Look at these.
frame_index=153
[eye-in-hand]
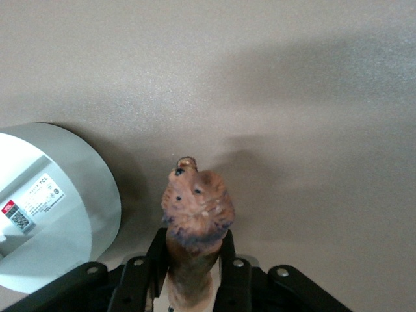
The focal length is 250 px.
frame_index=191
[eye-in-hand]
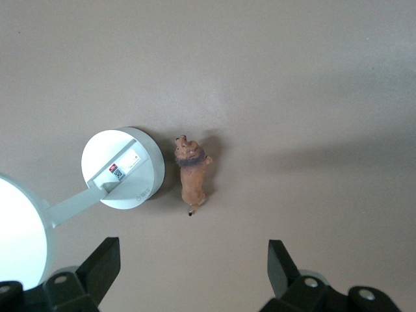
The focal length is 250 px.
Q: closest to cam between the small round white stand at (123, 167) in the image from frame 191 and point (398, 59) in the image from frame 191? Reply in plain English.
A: Closer: point (398, 59) in the image from frame 191
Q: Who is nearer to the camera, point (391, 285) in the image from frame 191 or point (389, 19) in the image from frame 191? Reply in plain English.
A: Point (389, 19) in the image from frame 191 is closest.
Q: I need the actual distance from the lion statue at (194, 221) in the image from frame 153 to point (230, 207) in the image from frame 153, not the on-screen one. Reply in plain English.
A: Approximately 1.6 cm.
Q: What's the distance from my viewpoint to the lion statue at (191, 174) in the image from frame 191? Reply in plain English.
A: The camera is 30.2 cm from the lion statue at (191, 174) in the image from frame 191.
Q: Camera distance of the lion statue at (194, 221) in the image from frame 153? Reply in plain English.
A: 9.6 cm from the camera.
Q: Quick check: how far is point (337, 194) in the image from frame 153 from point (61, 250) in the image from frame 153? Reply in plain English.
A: About 17.9 cm apart.
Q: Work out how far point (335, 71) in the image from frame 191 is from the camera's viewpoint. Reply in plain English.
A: I'd estimate 29.3 cm.
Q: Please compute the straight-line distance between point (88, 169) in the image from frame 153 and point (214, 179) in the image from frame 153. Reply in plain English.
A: They're about 9.9 cm apart.
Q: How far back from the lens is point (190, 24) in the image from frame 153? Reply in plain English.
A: It's 14.4 cm away.
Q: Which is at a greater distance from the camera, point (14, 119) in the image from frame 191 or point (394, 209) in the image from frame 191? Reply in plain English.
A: Probably point (14, 119) in the image from frame 191.
